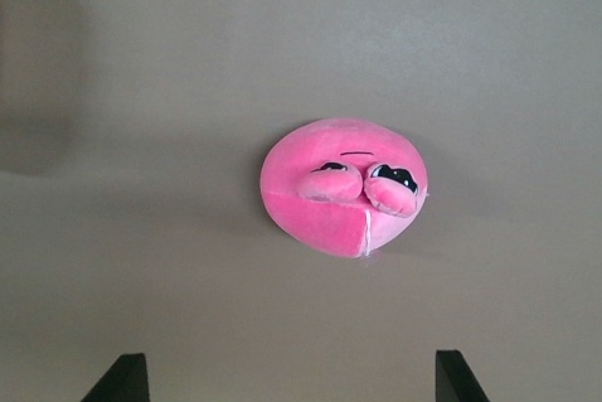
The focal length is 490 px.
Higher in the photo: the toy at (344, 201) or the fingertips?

the toy at (344, 201)

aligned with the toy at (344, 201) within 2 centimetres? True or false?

false

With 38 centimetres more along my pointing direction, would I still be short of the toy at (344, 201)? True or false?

false

